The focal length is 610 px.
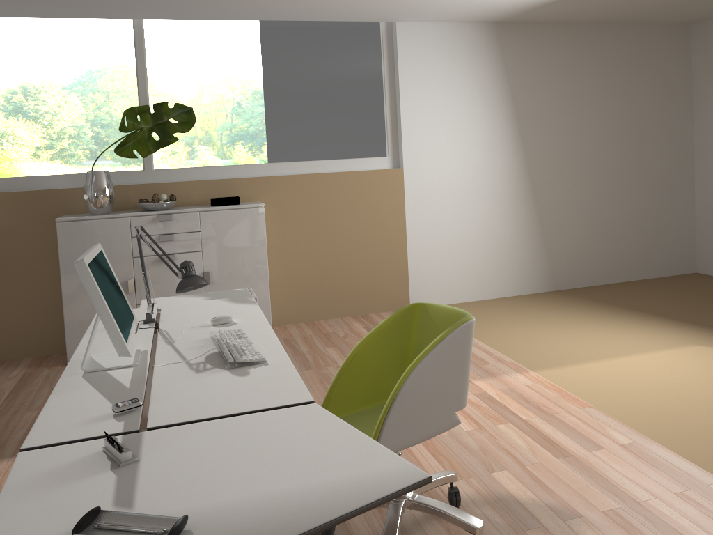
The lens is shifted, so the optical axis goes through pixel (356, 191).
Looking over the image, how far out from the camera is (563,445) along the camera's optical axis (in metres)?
2.92

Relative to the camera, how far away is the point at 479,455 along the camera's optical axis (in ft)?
9.40

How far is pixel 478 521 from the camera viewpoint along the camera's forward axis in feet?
7.05

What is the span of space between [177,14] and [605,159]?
14.1ft

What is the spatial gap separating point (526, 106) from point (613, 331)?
229 cm

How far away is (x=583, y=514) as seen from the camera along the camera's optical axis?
236cm

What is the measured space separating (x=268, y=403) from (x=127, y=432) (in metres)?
0.40

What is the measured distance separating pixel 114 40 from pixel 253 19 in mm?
1138

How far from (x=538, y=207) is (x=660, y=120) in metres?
1.68

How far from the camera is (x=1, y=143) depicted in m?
4.78

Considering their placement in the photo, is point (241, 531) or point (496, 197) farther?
point (496, 197)

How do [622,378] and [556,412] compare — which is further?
[622,378]

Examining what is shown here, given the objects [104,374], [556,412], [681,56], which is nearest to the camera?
[104,374]

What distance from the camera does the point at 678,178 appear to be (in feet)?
21.2

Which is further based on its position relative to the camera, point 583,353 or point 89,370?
point 583,353

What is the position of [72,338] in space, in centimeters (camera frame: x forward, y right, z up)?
(453, -210, -109)

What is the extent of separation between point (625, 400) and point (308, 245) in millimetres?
2848

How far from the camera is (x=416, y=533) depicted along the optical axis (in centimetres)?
230

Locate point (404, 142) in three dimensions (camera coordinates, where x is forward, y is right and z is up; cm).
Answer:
(560, 44, 45)

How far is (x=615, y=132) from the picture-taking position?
623 centimetres

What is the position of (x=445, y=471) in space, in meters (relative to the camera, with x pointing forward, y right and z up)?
(2.48, 0.36, -1.13)

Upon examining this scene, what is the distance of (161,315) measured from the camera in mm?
3016

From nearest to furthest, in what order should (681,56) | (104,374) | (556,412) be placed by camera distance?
(104,374) → (556,412) → (681,56)
